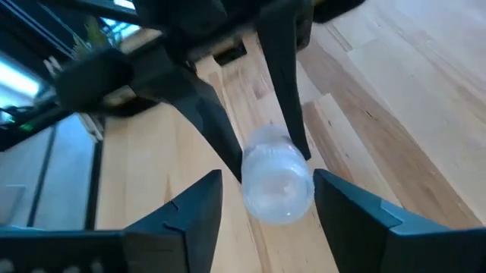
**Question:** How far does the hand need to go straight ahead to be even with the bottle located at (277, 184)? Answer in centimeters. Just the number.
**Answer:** 0.8

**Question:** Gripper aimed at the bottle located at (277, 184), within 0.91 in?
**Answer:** yep

